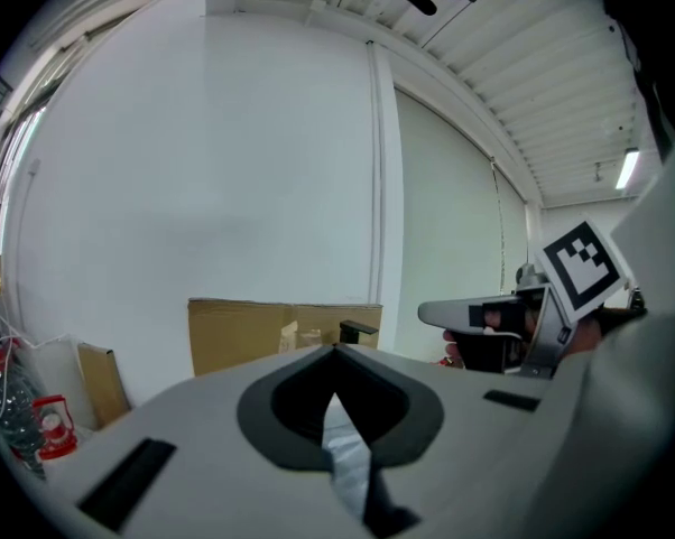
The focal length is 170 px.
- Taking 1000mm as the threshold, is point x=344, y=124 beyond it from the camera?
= no
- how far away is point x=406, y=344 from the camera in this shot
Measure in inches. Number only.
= 33.9
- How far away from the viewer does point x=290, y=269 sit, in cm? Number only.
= 51.1
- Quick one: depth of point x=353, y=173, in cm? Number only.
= 58.5
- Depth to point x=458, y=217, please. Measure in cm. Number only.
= 106.3
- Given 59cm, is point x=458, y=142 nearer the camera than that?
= no
